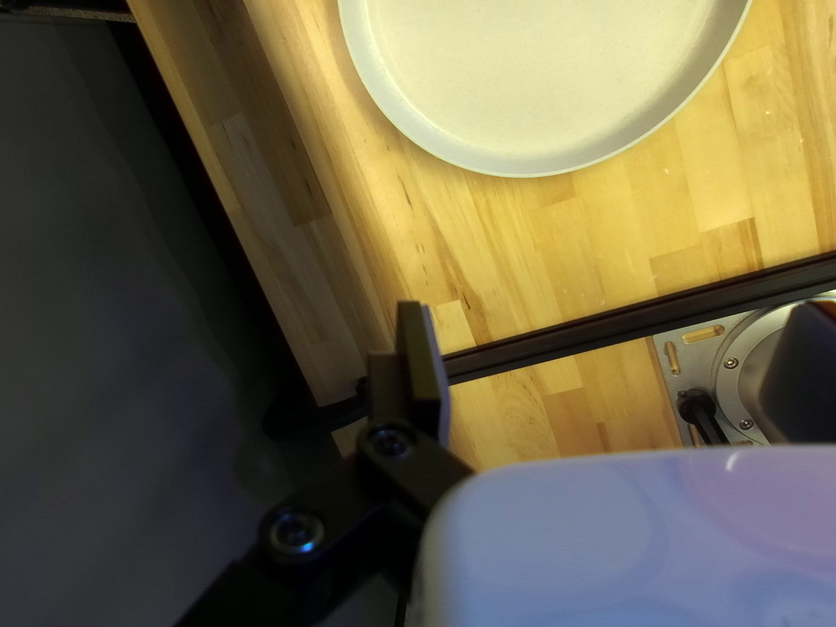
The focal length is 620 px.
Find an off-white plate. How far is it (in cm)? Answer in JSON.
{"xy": [525, 86], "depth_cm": 41.7}
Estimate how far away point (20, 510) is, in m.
0.38
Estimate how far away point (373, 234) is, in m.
0.48
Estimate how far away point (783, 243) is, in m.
0.43
